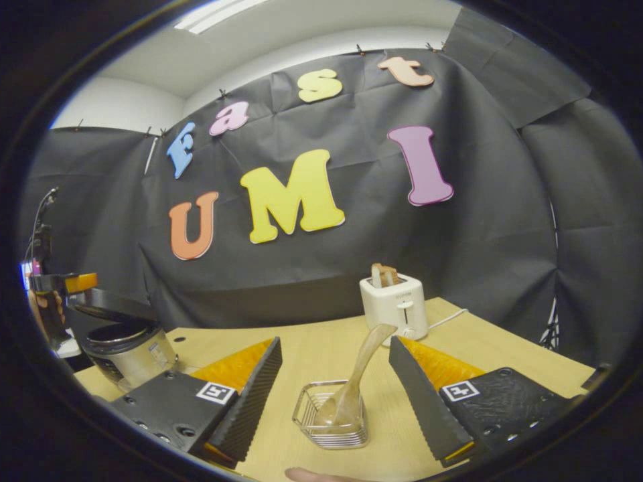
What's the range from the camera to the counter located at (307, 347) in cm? 52.7 cm.
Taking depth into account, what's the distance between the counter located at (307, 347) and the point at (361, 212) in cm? 47.7 cm.
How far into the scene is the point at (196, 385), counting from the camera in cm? 6.2 cm.
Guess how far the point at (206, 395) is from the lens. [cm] 5.6 cm.
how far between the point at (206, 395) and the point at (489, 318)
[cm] 80.5 cm.
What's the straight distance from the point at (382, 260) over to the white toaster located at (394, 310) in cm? 27.1 cm.
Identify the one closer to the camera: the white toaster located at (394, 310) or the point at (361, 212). The white toaster located at (394, 310).
